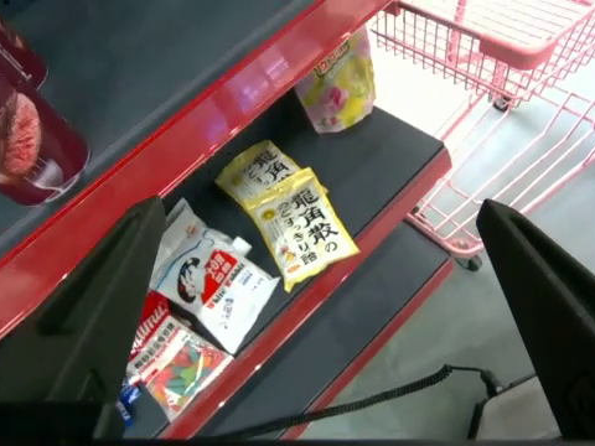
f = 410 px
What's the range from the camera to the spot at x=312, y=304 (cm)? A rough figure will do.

67cm.

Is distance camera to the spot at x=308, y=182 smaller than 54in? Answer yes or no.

Yes.

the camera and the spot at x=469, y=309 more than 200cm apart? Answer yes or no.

No.

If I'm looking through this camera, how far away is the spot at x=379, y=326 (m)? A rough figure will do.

1.00m.

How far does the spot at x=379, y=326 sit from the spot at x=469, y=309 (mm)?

248mm.

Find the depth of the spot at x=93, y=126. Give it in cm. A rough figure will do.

30cm.

